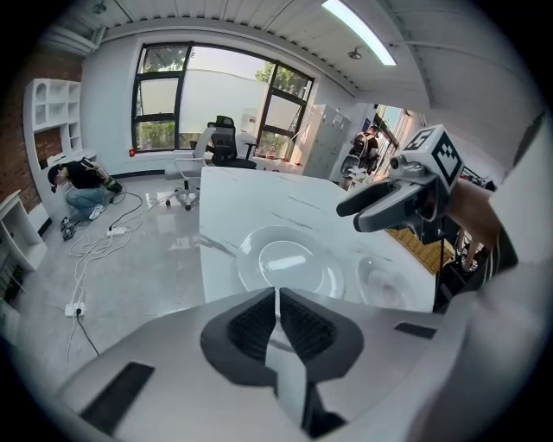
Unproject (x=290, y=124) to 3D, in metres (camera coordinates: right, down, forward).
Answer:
(0.376, -2.414, 2.728)

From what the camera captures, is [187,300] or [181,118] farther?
[181,118]

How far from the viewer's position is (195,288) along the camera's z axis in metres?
0.803

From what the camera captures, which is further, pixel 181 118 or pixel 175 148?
pixel 175 148

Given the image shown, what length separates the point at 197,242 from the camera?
3.708 feet

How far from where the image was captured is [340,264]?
20.9cm

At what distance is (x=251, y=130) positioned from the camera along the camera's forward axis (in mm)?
2075

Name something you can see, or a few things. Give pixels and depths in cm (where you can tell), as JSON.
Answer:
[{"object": "office chair", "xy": [224, 142]}, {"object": "larger plate", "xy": [289, 264], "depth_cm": 18.6}]

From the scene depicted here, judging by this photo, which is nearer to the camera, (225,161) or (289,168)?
(225,161)

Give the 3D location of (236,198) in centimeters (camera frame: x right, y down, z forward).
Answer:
(-9.3, -5.7, 30.0)

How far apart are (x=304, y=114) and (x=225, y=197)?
11.504 feet

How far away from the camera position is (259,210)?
0.286 metres

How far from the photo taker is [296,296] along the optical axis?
0.092 meters

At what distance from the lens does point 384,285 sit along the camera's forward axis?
0.181m

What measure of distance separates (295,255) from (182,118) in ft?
10.428

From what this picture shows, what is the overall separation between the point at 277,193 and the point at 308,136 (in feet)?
9.553

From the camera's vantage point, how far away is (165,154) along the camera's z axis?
6.198 ft

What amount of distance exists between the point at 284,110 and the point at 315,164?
4.899 feet
